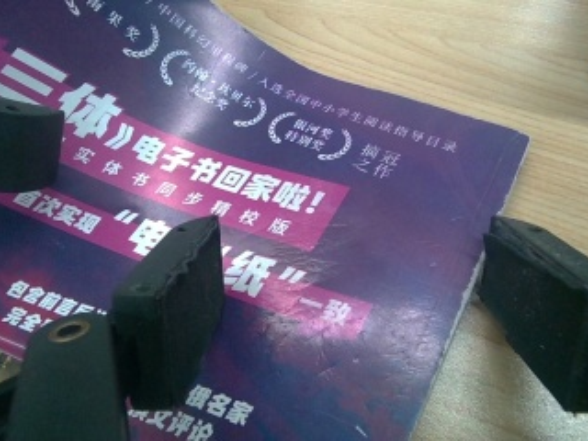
**From the camera, how far is point 247,322 in centimeters? A rough figure will do.**
10 cm.

**Please compute the straight-line distance between point 552,195 and point 370,138. Measure in centimeters. A rough figure will do.**
6 cm.

**distance from camera to point 135,56 in centimeters? A rough figure will do.**
15 cm.

**Depth reading at point 322,107 in centimeters? A rough figure will do.**
13 cm.

**Point 364,260 is how far from point 322,107 in centimeters? A rough figure will do.**
6 cm.

**From point 135,56, how far is point 247,322 in centimeters? A rough figure will do.**
11 cm.

